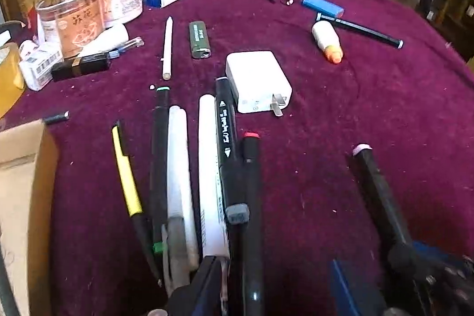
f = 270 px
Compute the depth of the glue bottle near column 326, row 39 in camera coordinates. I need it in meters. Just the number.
0.297

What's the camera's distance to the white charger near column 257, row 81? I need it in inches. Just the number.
8.5

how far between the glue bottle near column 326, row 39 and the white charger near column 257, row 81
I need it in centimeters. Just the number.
14.6

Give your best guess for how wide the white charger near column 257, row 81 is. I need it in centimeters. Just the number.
4.9

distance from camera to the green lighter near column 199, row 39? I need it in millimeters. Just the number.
262

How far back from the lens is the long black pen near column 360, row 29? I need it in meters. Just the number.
0.359

